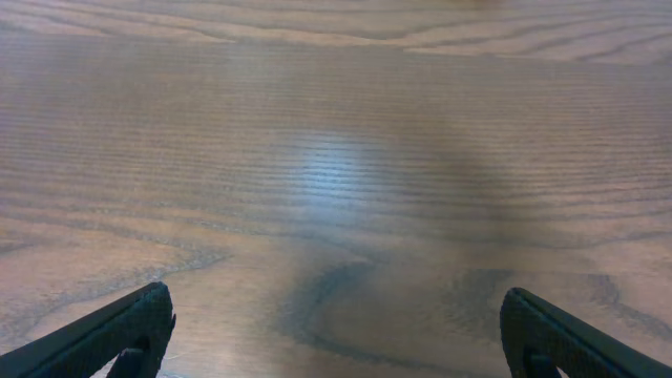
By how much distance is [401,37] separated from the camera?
28.8 cm

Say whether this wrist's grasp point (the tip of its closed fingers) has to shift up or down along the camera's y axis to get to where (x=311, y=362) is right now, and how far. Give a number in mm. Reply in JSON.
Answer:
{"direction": "down", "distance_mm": 51}

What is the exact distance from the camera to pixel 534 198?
215 mm

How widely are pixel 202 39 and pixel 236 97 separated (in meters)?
0.074

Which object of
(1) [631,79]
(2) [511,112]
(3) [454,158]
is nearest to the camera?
(3) [454,158]

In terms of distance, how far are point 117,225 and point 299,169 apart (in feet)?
0.370

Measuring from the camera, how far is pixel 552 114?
0.251 meters

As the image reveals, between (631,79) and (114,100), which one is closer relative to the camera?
(114,100)

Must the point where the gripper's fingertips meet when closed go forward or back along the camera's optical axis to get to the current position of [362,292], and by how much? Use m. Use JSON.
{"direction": "forward", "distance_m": 0.089}

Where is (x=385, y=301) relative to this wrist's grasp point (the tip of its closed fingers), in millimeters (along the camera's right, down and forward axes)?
(29, 26, 87)

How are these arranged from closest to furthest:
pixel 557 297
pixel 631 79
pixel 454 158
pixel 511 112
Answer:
pixel 557 297
pixel 454 158
pixel 511 112
pixel 631 79

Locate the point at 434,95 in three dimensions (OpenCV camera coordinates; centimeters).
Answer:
(7.6, -7.0, 25.7)

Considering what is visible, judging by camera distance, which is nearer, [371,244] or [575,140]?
[371,244]

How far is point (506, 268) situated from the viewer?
19.3 centimetres

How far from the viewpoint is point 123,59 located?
266 millimetres

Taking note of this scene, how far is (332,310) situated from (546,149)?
0.600 feet

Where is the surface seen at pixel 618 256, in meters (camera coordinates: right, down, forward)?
(0.168, 0.041, 0.198)

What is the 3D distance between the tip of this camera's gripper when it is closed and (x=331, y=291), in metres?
0.092

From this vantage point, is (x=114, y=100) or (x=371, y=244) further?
(x=114, y=100)

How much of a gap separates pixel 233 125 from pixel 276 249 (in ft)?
0.316

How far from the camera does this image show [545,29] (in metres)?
0.299

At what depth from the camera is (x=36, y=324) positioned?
171 mm

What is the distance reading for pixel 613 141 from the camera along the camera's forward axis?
240 mm

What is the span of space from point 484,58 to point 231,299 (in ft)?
0.861

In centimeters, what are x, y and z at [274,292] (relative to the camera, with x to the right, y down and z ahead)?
(-3.1, 5.6, 18.3)

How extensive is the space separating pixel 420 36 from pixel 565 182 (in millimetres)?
162

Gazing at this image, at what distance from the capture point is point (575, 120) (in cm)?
24.9
